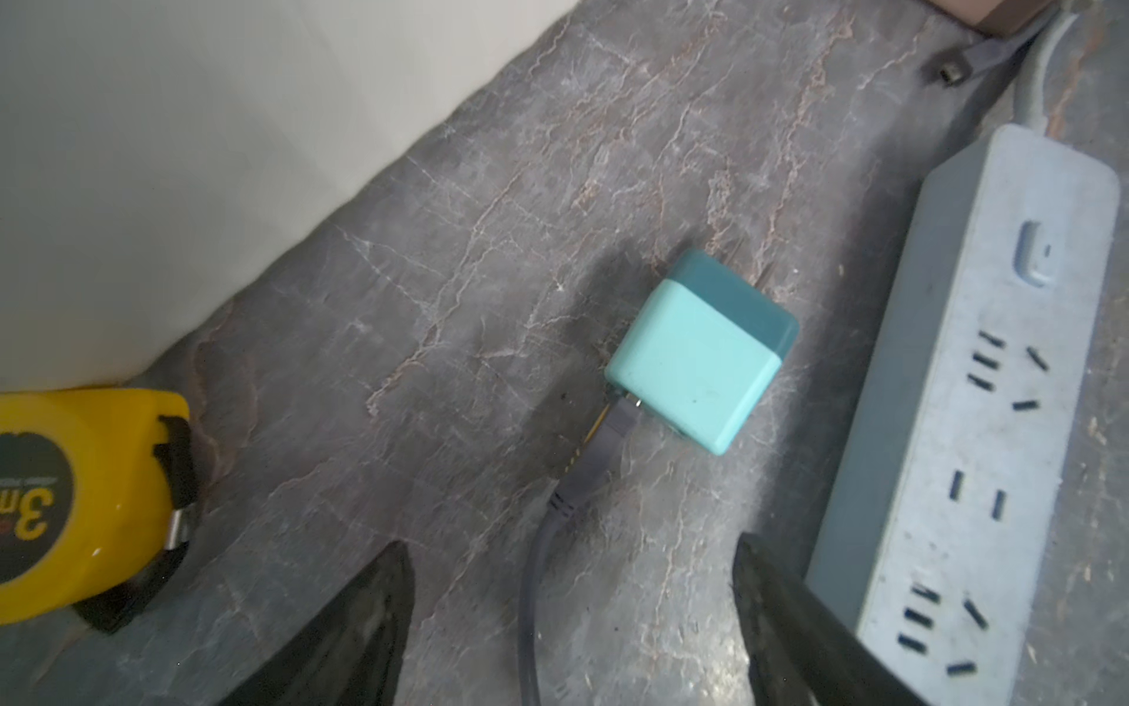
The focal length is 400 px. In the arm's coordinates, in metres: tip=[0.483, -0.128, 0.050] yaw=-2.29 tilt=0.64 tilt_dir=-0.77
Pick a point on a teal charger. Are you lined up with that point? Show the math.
Teal charger: pixel (695, 360)
Going straight down, the gripper lands at: (566, 524)
Error right in the picture ≈ 0.037 m
Error up in the picture ≈ 0.049 m
Picture right, in the arm's axes = (cos(yaw), sin(yaw)) = (cos(-2.29), sin(-2.29)) = (-0.659, -0.752)
Picture up, in the arm's axes = (-sin(yaw), cos(yaw)) = (0.752, -0.659)
Move = error right × picture right + error up × picture up = 0.037 × (-0.659, -0.752) + 0.049 × (0.752, -0.659) = (0.012, -0.060) m
New position = tip + move = (0.483, -0.128) + (0.012, -0.060) = (0.495, -0.188) m
Distance to move = √(0.012² + (-0.060)²) = 0.061 m
Lined up (within 0.02 m)? 0.061 ≥ 0.02, so no
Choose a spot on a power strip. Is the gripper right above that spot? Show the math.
Power strip: pixel (976, 397)
Going straight down, the gripper lands at: (566, 524)
Error right in the picture ≈ 0.117 m
Error up in the picture ≈ 0.039 m
Picture right, in the arm's axes = (cos(yaw), sin(yaw)) = (cos(-2.29), sin(-2.29)) = (-0.659, -0.752)
Picture up, in the arm's axes = (-sin(yaw), cos(yaw)) = (0.752, -0.659)
Move = error right × picture right + error up × picture up = 0.117 × (-0.659, -0.752) + 0.039 × (0.752, -0.659) = (-0.048, -0.114) m
New position = tip + move = (0.483, -0.128) + (-0.048, -0.114) = (0.435, -0.242) m
Distance to move = √((-0.048)² + (-0.114)²) = 0.124 m
Lined up (within 0.02 m)? 0.124 ≥ 0.02, so no
